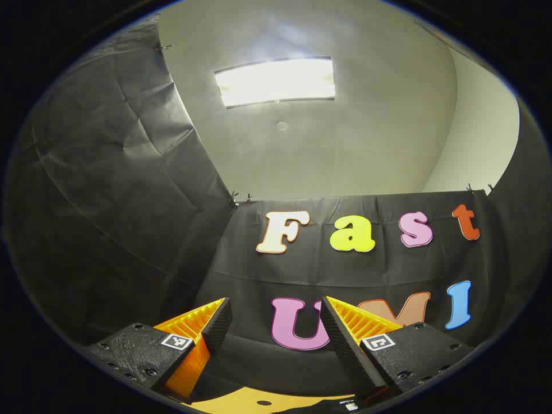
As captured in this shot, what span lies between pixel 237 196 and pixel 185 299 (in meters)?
1.215

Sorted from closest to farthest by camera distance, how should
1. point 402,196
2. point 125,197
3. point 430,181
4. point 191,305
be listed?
point 125,197
point 191,305
point 402,196
point 430,181

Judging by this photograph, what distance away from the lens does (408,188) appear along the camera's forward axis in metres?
1.653

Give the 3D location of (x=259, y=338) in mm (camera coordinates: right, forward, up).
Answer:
(-75, 577, -625)

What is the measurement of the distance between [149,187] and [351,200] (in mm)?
1031

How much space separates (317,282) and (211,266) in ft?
1.936

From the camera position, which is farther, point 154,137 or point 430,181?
point 430,181

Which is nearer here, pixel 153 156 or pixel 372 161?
pixel 153 156

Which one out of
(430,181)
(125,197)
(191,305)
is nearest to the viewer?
(125,197)

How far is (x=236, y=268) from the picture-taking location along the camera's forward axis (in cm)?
88.7

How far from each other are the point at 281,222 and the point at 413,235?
2.395 ft

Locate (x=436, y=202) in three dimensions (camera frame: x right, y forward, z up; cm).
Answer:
(96.1, 78.4, 3.3)

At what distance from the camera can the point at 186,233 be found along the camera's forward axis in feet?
2.672

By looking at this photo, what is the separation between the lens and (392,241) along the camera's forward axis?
2.419ft

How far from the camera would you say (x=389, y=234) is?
2.522ft

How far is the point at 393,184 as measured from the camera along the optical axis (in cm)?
165.3

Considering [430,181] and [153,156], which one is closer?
[153,156]

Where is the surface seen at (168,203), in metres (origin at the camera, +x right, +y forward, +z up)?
(-0.469, 0.701, 0.017)

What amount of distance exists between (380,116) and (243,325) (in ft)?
6.035

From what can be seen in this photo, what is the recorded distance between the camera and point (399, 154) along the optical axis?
139.9 cm

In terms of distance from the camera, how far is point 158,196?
64.0cm

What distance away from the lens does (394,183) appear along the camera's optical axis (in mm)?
1637

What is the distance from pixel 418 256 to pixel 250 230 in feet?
3.054
